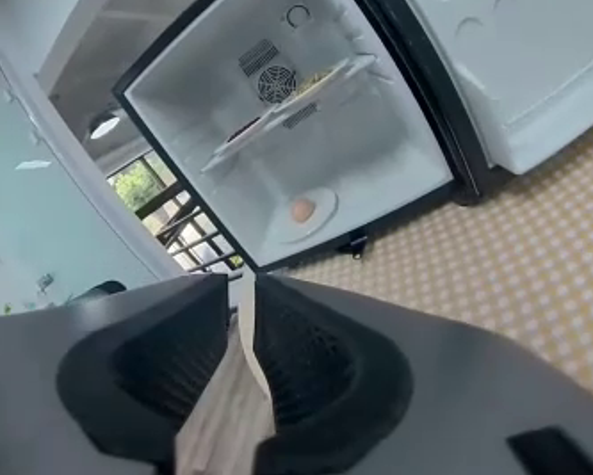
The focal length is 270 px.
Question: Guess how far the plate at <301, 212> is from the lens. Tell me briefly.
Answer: I'd say 556 mm.

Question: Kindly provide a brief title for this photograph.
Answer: Gripper Facing an Open Mini Refrigerator

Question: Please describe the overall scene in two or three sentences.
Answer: A small refrigerator with a pale interior stands open on a yellow and white checked surface, with food on its shelf and a rounded pinkish-orange item on a plate below. The dark fingers of a gripper occupy the foreground, and the view is tilted. A window with greenery outside is visible in the background.

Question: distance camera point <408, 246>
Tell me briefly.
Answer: The camera is 450 mm from point <408, 246>.

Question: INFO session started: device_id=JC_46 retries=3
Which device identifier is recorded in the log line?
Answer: JC_46

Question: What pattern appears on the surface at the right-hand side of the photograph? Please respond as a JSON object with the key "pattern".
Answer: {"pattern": "checked"}

